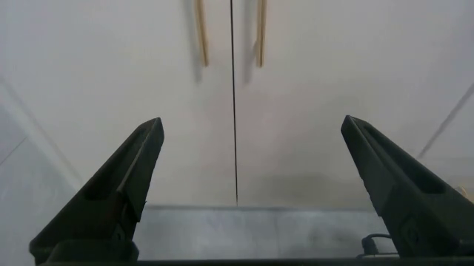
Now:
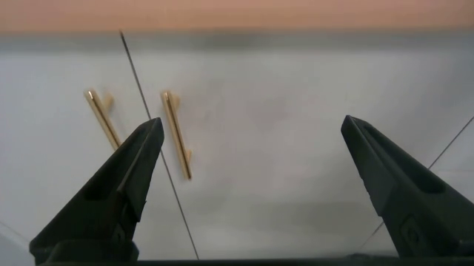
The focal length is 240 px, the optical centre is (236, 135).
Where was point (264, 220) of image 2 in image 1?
[319, 135]
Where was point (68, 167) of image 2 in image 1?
[149, 50]
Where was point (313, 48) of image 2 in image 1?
out of view
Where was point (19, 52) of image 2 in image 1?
out of view
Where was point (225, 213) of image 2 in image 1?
[284, 124]
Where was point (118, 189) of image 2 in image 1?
on the gripper
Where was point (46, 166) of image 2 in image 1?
[128, 49]
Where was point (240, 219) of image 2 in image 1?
[295, 134]
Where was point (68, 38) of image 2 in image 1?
out of view
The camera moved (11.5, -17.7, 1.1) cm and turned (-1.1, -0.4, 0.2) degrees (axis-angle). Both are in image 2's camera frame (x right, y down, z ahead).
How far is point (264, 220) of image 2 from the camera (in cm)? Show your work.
Same point in image 1: (319, 135)
Lens distortion: small
Corrected for the turn = (319, 135) rotated by (1.1, 0.4, -0.2) degrees = (321, 130)
Disparity in y = 130 - 220 = -90 px
Pixels from centre = 130 - 135 = -5 px
Depth = (focal length · move down - pixels from centre · move ahead) / disparity = (240 · (-17.7) - (-5) · 1.1) / (-90) = (-4248 - (-5.5)) / (-90) = -4242.5 / (-90) = 47.1 cm
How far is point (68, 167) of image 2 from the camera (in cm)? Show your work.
Same point in image 1: (149, 50)
Lens distortion: small
Corrected for the turn = (149, 50) rotated by (1.1, 0.4, -0.2) degrees = (150, 45)
Disparity in y = 45 - 167 = -122 px
Pixels from centre = 45 - 135 = -90 px
Depth = (focal length · move down - pixels from centre · move ahead) / disparity = (240 · (-17.7) - (-90) · 1.1) / (-122) = (-4248 - (-99)) / (-122) = -4149 / (-122) = 34.0 cm
